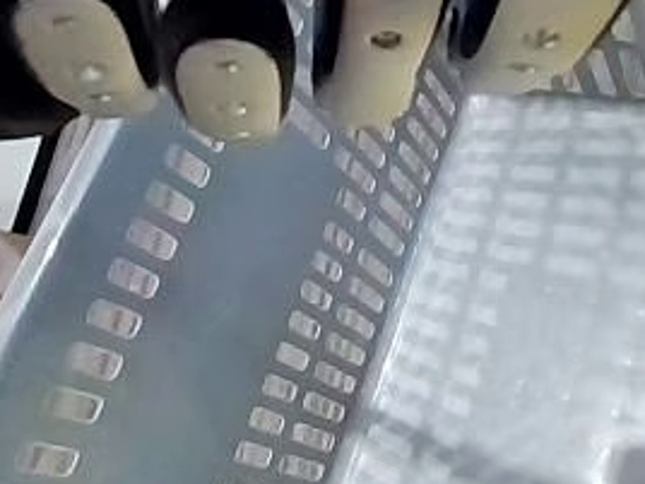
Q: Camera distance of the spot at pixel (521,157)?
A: 347 millimetres
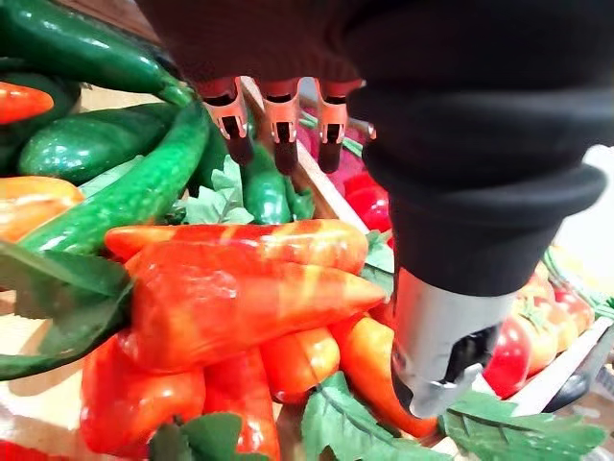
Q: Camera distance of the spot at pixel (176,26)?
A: 66 millimetres
